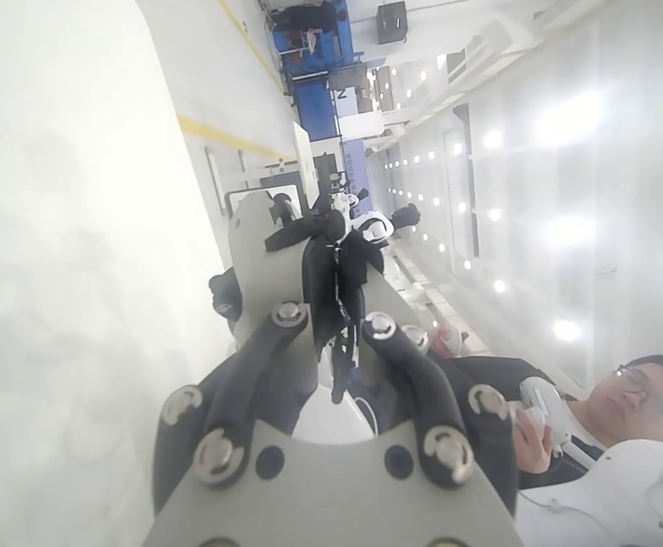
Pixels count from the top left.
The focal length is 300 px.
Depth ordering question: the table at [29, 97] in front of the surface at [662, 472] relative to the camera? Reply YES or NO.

YES

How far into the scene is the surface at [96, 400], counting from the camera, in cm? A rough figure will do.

29 centimetres

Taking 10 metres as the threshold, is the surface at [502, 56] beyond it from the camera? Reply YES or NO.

NO

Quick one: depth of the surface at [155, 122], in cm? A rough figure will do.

43 centimetres

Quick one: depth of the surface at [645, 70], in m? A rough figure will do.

2.89 metres

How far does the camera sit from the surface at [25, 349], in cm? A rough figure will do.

23 centimetres

